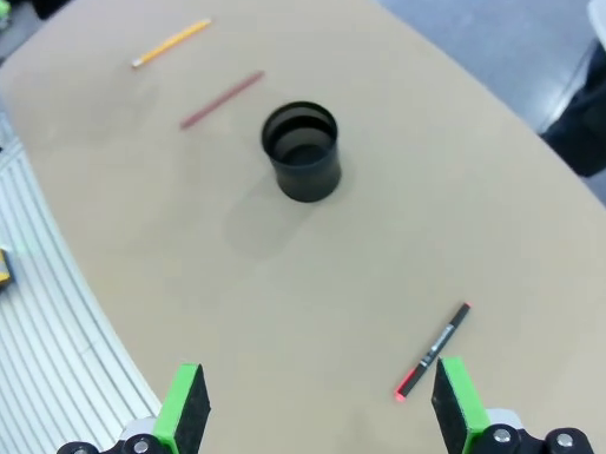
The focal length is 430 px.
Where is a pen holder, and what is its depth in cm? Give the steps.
Location: (298, 133)
Opposite edges: (287, 105), (325, 197)
Span in pixels = √((325 - 287)² + (197 - 105)²) = 100 px
Physical span ≈ 11.7 cm
Distance from the camera = focal length × physical span / span in pixels = 430 × 11.7 / 100 = 50.3 cm
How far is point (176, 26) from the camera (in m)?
0.63
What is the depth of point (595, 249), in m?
0.47
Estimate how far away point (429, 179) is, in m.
0.52
